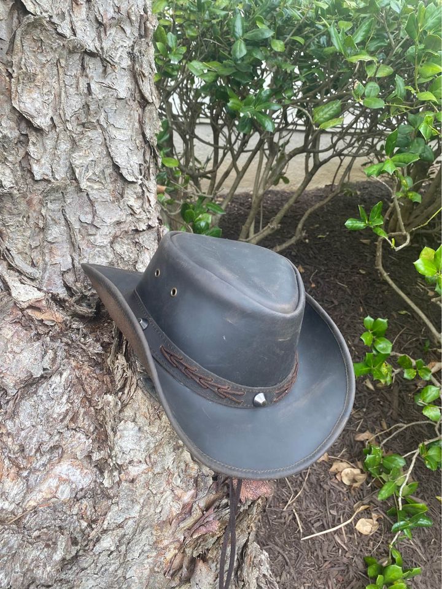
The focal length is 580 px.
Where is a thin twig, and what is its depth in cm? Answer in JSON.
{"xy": [339, 526], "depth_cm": 105.2}
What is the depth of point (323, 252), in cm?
152.5
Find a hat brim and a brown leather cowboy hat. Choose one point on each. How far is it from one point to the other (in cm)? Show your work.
Hat brim: at (248, 427), depth ≈ 62.4 cm
Brown leather cowboy hat: at (235, 353), depth ≈ 59.6 cm
Offset across the image ≈ 8.4 cm
Depth offset = 62.4 - 59.6 = 2.8 cm
Straight-line distance = √(offset across the image² + depth offset²) = √(8.4² + 2.8²) = 8.9 cm
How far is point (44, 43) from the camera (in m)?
0.647
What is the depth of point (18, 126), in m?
0.666
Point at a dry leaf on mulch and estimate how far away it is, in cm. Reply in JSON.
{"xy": [348, 474], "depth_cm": 111.3}
